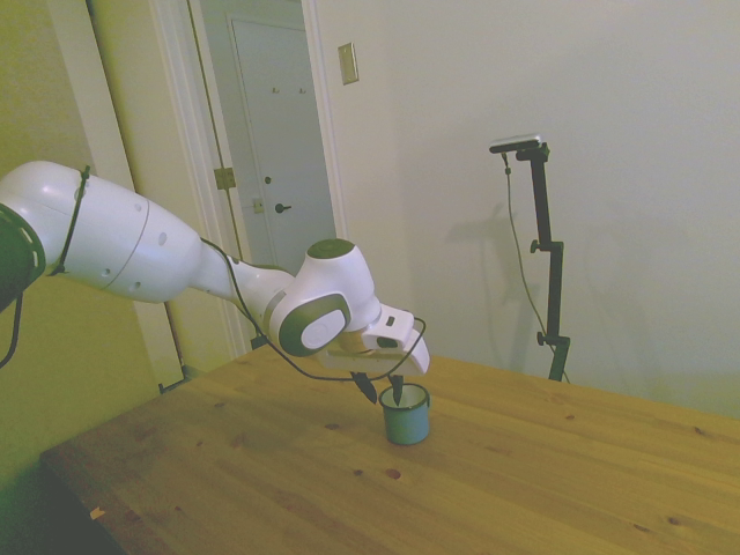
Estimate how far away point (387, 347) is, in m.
0.714
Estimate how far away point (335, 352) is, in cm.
79.0
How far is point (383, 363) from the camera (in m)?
0.765
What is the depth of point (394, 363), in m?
0.755
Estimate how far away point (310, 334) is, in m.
0.628
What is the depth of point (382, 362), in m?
0.764
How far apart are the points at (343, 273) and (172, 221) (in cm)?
23.9
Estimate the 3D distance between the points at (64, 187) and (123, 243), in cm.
6.8
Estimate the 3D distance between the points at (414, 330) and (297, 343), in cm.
20.5
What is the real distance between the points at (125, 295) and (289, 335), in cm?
20.9
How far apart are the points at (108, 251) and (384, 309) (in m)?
0.414
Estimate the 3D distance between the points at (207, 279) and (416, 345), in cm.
32.8
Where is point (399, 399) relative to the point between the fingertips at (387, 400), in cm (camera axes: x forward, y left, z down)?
-2.8, -2.0, -1.0
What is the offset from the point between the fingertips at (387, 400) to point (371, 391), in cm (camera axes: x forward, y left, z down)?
-1.6, 3.0, -2.1
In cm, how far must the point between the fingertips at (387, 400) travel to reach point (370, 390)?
4.6
